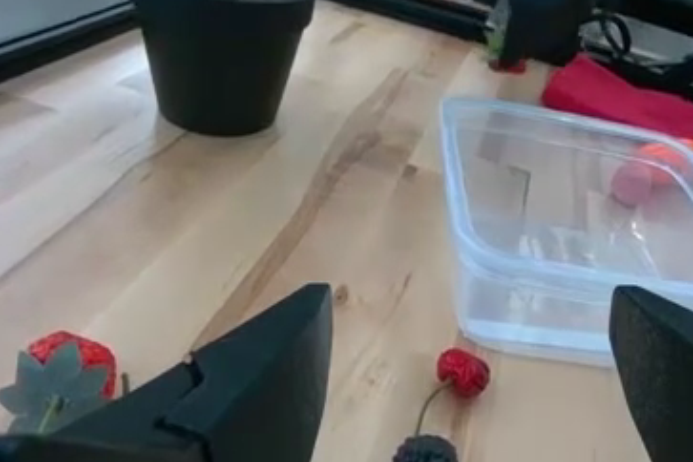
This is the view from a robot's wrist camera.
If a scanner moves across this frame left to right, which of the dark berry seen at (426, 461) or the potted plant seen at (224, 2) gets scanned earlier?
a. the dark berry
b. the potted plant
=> b. the potted plant
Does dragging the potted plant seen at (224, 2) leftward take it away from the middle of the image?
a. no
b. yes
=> b. yes
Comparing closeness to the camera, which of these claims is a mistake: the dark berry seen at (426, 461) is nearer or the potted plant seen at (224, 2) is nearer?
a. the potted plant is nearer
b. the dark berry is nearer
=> a. the potted plant is nearer
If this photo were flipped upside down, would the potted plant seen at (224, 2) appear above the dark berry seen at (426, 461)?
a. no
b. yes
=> a. no
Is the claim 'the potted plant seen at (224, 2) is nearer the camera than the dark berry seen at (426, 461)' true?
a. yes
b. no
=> b. no
